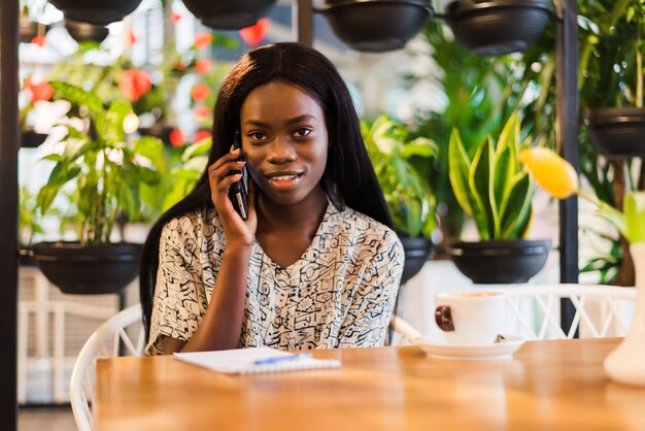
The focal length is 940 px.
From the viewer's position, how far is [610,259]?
10.5 ft

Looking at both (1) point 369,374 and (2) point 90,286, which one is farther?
(2) point 90,286

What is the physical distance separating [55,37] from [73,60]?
68 centimetres

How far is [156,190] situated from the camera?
2.85 meters

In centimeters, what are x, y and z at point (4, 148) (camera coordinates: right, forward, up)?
(-76, 222, 16)

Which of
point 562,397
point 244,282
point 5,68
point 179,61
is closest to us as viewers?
point 562,397

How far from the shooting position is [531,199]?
2.75 m

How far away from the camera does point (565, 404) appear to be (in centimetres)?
95

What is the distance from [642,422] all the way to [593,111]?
1784mm

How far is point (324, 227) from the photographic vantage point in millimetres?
1879

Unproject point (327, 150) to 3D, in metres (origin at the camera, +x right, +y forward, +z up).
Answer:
(0.01, 1.90, 0.13)

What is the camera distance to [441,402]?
3.17 feet

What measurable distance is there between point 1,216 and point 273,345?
2.76 ft

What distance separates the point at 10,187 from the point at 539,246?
1.38 m

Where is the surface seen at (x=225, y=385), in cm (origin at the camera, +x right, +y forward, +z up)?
(-11, 108, -20)

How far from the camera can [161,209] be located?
2.90 m

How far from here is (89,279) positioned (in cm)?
238

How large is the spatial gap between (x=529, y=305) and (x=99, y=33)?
6.44ft

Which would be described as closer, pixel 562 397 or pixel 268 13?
pixel 562 397

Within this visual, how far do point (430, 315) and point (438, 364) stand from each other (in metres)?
2.56

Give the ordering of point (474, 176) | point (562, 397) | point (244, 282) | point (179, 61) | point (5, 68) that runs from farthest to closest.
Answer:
point (179, 61) → point (474, 176) → point (5, 68) → point (244, 282) → point (562, 397)

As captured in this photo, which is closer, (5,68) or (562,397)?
(562,397)

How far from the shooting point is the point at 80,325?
15.2 feet
